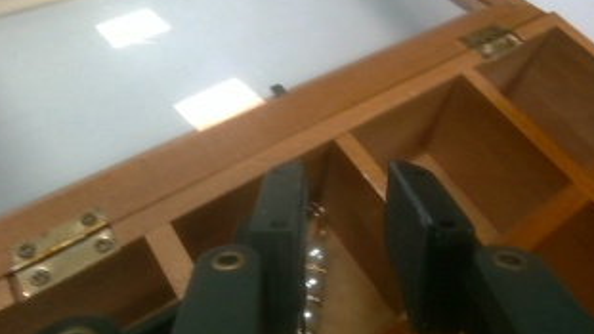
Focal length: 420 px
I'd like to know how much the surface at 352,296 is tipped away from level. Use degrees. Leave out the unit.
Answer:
2
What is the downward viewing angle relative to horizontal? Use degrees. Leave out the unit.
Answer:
60
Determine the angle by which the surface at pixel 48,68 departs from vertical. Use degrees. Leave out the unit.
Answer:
90
